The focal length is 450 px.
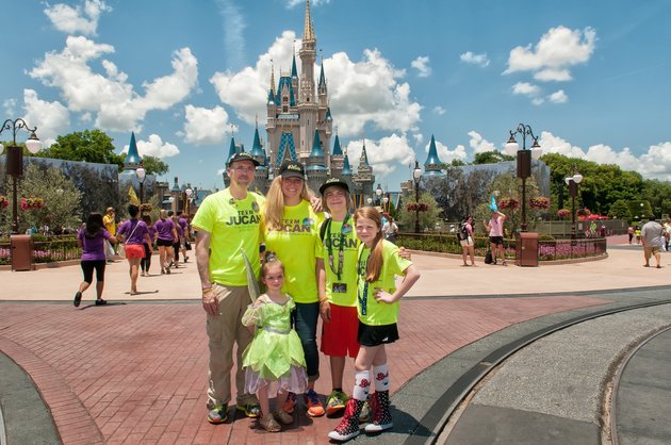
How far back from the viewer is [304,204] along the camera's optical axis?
3.67 meters

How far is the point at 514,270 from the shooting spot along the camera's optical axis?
43.4 ft

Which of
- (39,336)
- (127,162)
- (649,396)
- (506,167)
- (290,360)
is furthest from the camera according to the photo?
(127,162)

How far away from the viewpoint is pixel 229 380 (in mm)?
3557

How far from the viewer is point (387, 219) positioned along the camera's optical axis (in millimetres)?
17094

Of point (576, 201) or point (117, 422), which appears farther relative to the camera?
point (576, 201)

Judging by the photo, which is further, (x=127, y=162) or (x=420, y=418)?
(x=127, y=162)

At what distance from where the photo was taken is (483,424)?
3.39 meters

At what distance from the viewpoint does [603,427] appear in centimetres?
339

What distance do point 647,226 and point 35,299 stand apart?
16.4 m

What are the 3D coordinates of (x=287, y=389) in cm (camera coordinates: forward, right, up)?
(328, -36, -123)

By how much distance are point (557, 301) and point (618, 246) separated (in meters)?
24.0

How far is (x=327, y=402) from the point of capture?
143 inches

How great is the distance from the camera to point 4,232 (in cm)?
3238

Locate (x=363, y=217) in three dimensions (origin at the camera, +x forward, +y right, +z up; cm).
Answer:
(330, 21, 4)

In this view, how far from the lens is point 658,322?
21.8 ft

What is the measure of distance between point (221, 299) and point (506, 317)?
5012 millimetres

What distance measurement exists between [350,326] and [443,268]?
11.1 m

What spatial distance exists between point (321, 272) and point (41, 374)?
10.5ft

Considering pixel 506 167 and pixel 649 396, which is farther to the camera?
pixel 506 167

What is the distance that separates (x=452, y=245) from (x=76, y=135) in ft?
230

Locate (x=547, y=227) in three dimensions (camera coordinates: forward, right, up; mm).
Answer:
(37875, 18084, -408)

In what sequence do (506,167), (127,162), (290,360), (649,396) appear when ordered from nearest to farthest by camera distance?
(290,360) < (649,396) < (506,167) < (127,162)
